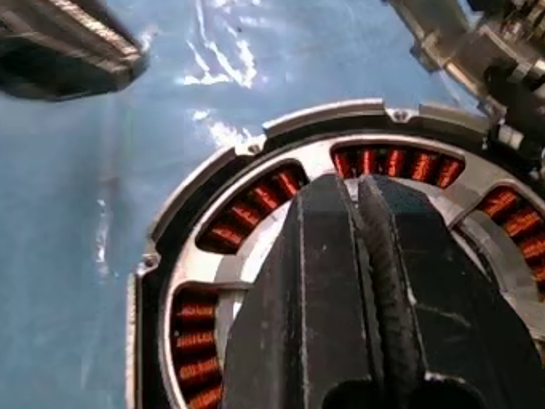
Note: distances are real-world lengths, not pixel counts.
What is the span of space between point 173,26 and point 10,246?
9.7 cm

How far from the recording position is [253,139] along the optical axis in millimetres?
144

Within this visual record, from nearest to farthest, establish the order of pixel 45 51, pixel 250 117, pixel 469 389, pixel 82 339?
pixel 469 389, pixel 45 51, pixel 82 339, pixel 250 117

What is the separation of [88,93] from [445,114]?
0.076 meters

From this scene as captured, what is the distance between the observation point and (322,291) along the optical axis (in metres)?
0.071

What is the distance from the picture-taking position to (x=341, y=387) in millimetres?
61

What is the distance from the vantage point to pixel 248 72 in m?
0.205

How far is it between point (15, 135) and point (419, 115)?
133 millimetres

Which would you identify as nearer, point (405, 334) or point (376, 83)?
point (405, 334)

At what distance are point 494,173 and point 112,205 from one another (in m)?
0.104

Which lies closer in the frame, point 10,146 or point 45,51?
point 45,51

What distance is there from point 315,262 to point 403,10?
0.071 m

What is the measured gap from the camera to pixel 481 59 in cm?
12.0

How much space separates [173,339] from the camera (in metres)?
0.121

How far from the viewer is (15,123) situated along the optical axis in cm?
20.7

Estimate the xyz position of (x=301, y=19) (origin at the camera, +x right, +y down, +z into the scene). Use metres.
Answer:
(0.010, -0.064, 0.217)

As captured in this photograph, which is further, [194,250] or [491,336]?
[194,250]

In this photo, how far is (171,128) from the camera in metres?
0.195

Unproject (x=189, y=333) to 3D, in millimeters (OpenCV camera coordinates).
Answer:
(-16, 25, 125)

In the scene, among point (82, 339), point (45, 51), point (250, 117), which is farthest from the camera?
point (250, 117)

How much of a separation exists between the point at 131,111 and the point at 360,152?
0.089m

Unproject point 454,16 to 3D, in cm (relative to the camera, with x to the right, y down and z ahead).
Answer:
(3.5, -3.5, 11.6)

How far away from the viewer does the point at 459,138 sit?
0.139 meters
